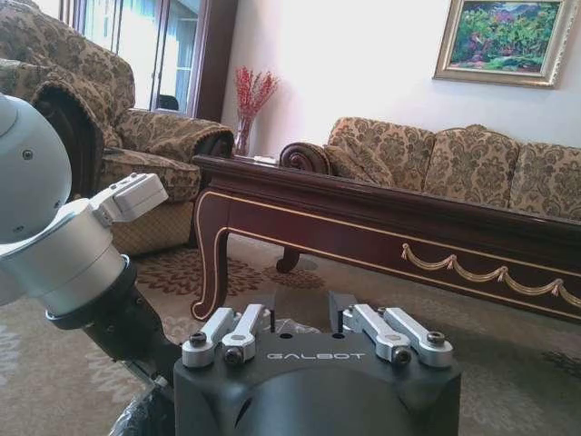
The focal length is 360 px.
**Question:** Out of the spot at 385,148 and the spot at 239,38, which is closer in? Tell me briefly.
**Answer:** Looks like the spot at 385,148.

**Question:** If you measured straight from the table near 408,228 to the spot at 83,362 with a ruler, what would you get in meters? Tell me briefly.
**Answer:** Estimated: 0.83 m.

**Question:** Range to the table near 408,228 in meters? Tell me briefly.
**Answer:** Looks like 0.87 m.

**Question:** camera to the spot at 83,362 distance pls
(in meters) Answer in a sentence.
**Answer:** The spot at 83,362 sits about 0.81 m away.

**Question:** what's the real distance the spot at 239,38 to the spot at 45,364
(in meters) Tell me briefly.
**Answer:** Just about 3.13 m.

